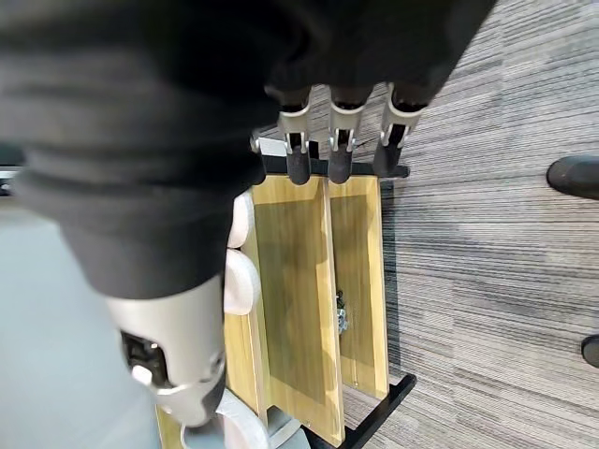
Camera-to-spot at pixel [395, 297] range in centimetres? Use a full sentence. -> The camera's distance to the spot at pixel [395, 297] comes out to 76.0 centimeters.
How much distance separates the camera from the spot at pixel [460, 337] in centimetres? Use a full sentence. -> The distance between the lens and the spot at pixel [460, 337] is 65.9 centimeters.
What's the z-distance of the spot at pixel [561, 330] from the camera in centimetres? Use a full sentence. -> The depth of the spot at pixel [561, 330] is 52.9 centimeters.
What is the depth value of the spot at pixel [445, 74] in centimetres? Use a full sentence. -> Along the camera's viewing axis, the spot at pixel [445, 74] is 7.7 centimeters out.
Along the camera's depth axis, how much farther is the spot at pixel [518, 102] than the spot at pixel [450, 50] in centimetres? Use a full sentence. -> The extra depth of the spot at pixel [518, 102] over the spot at pixel [450, 50] is 46.2 centimeters.
i need the depth for the spot at pixel [315, 54]
Report lengths in centimetres. Use a full sentence. -> The spot at pixel [315, 54] has a depth from the camera of 6.3 centimeters.
